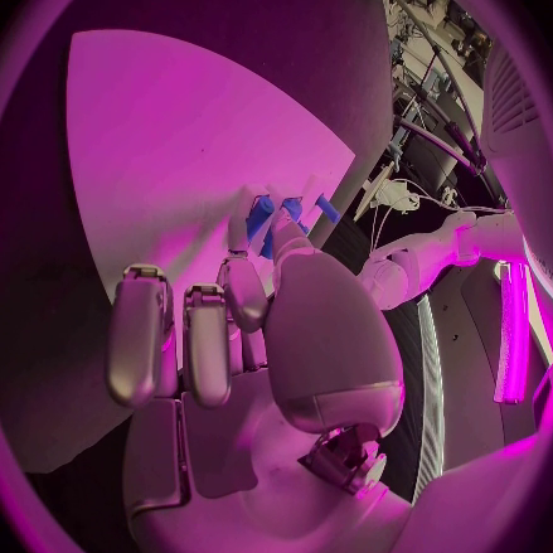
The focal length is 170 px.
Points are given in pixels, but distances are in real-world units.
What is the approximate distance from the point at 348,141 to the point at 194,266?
0.268 metres

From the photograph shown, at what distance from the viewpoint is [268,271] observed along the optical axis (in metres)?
0.318

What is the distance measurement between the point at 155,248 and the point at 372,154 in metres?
0.553

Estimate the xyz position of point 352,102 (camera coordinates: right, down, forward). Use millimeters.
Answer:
(99, -175, 159)

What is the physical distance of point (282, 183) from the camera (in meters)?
0.167

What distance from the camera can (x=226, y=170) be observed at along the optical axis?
103 mm

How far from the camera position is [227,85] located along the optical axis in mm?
64

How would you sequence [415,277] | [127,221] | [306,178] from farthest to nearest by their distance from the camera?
[415,277], [306,178], [127,221]

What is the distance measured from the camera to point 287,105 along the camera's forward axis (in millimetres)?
102

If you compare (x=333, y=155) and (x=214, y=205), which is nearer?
(x=214, y=205)

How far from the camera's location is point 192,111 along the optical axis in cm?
6.1

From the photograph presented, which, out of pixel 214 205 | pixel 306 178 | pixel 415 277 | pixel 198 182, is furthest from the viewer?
pixel 415 277

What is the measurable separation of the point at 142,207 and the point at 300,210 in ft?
0.453

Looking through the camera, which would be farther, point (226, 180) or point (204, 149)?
point (226, 180)

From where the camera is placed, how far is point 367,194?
1.488 meters

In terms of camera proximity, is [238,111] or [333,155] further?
[333,155]

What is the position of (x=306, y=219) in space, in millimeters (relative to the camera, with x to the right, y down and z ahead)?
(53, -79, 289)

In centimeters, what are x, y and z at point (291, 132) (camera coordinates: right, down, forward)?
(1.4, -9.9, 12.6)

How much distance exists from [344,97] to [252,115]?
13.5cm

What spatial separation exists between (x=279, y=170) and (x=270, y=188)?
0.058ft

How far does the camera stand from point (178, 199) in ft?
0.289

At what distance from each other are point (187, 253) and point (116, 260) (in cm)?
5.7

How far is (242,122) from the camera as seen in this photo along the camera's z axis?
8.7cm
